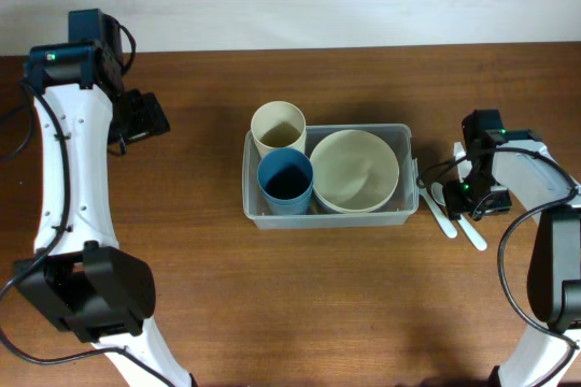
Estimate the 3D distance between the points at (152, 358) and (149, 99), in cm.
37.7
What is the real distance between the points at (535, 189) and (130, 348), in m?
0.50
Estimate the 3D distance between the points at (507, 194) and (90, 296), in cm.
66.6
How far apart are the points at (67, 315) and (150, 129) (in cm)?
30.2
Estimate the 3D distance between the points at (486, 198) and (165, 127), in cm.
51.9
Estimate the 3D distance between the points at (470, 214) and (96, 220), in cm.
61.1
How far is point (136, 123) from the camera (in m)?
0.70
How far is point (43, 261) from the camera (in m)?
0.45
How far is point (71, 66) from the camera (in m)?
0.51
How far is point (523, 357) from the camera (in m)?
0.63
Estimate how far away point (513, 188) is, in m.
0.64
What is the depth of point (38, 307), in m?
0.47
